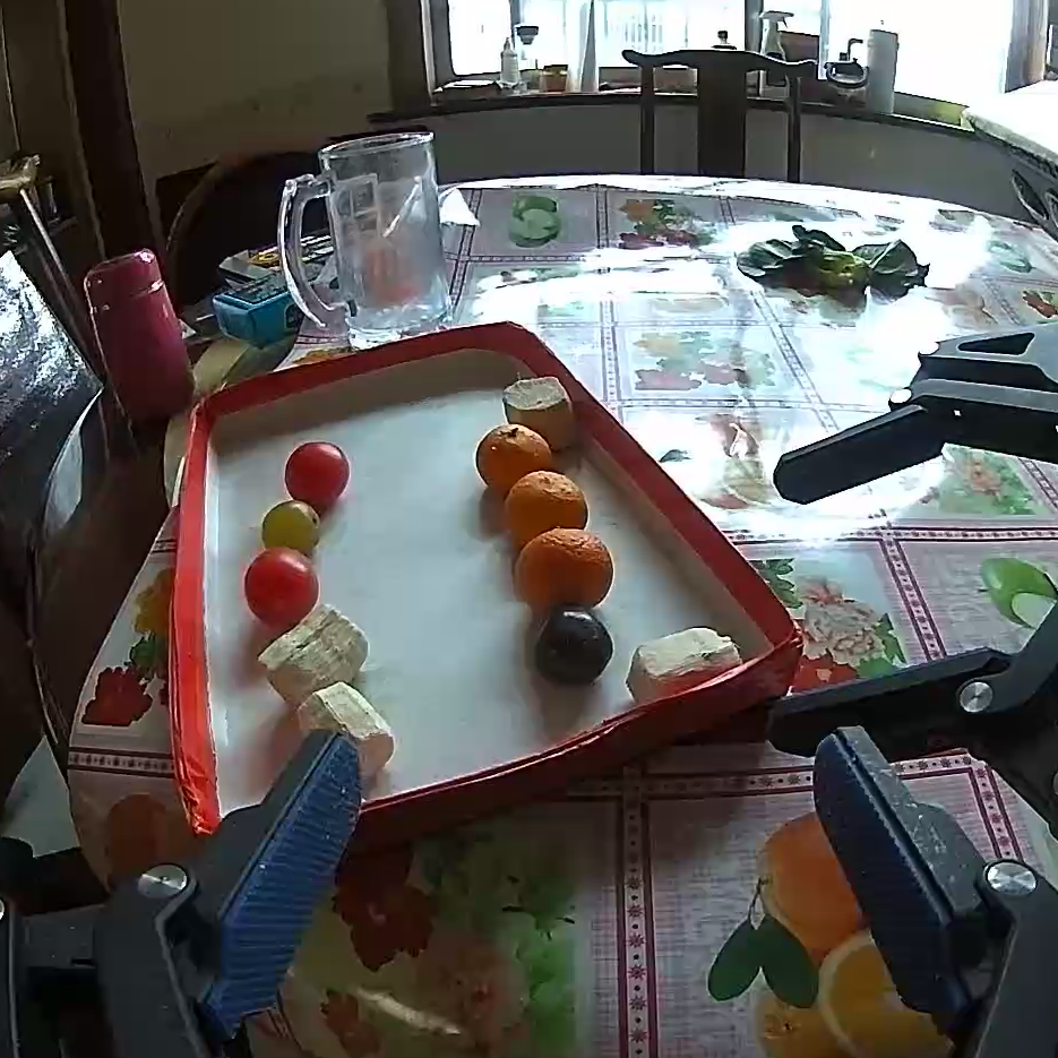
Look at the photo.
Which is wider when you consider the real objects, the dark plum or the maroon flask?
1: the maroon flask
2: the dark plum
1
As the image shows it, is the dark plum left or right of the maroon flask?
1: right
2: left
1
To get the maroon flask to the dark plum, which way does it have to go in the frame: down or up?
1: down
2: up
1
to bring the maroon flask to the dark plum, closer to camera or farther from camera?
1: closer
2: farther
1
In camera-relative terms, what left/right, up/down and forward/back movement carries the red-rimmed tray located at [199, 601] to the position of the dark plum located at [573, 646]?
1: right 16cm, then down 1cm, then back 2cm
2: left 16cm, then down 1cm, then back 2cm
1
